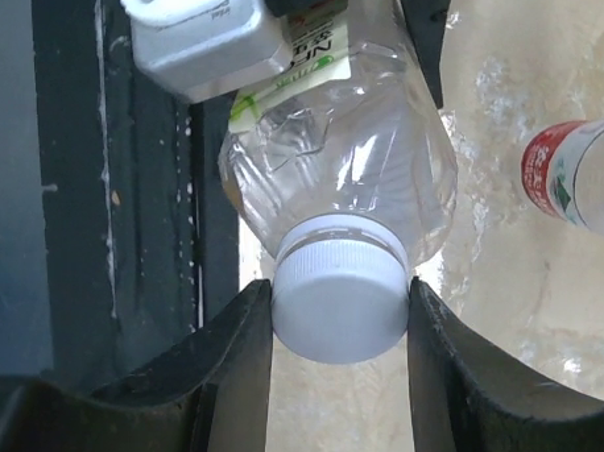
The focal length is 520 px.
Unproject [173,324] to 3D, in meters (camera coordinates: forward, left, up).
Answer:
(0.413, 0.099, -0.077)

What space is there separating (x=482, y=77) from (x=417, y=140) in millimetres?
228

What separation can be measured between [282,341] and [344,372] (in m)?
0.282

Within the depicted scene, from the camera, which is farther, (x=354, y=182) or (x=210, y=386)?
(x=354, y=182)

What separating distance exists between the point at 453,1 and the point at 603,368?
30.4 centimetres

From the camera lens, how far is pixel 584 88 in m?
0.357

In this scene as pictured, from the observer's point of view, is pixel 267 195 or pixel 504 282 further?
pixel 504 282

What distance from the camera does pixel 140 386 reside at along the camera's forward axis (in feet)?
0.248

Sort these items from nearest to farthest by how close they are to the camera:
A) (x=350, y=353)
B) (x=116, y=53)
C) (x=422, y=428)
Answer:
(x=422, y=428) < (x=350, y=353) < (x=116, y=53)

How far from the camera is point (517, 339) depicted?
1.289 ft

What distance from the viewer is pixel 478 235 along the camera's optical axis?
38.2 cm

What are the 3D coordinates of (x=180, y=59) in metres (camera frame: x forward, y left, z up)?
(0.148, 0.034, 0.047)

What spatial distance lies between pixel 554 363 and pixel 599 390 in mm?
45

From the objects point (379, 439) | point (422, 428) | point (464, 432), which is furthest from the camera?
point (379, 439)

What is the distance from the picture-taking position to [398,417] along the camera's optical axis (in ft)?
1.354

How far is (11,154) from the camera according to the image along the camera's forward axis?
1.303 ft

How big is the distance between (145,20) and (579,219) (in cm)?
22.1

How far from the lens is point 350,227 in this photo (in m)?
0.143

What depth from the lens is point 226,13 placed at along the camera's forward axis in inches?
5.61

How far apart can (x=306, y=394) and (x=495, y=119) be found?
0.846 feet

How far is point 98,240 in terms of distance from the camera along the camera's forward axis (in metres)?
0.403

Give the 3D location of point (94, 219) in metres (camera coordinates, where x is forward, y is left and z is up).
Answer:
(0.401, 0.154, 0.005)

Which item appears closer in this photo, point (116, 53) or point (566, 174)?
point (566, 174)
